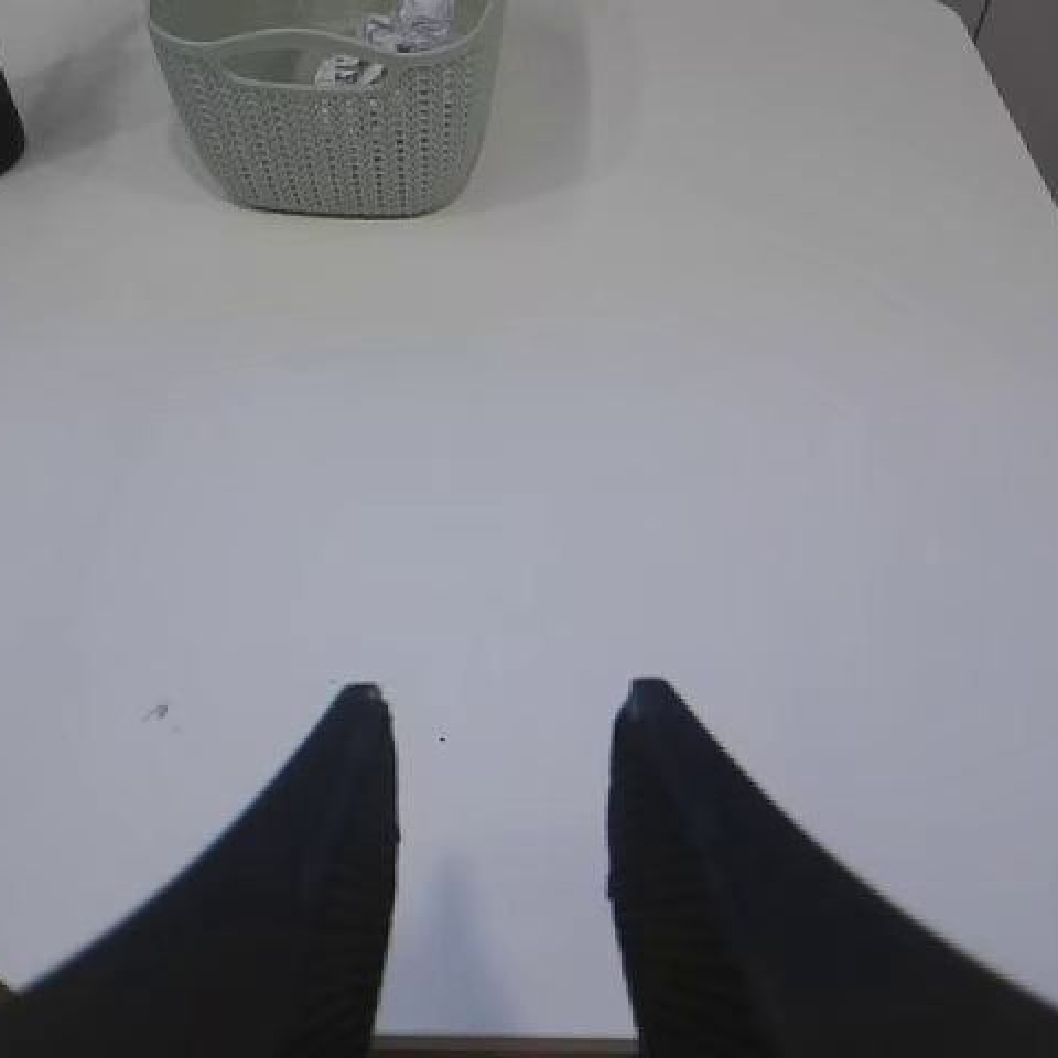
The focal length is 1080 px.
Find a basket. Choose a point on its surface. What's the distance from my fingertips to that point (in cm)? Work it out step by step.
Where the fingertips would meet: pixel (496, 713), depth: about 12.1 cm
Basket: pixel (329, 122), depth: about 47.0 cm
Forward = object depth - fingertip depth = 47.0 - 12.1 = 34.9 cm
Right of the fingertips: about -7.6 cm
Down from the fingertips: about -18.3 cm
Straight-line distance = sqrt(forward^2 + right^2 + down^2) = sqrt(34.9^2 + (-7.6)^2 + (-18.3)^2) = 40.1 cm
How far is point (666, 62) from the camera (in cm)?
61.5
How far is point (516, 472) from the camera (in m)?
0.427
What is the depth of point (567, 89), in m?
0.599
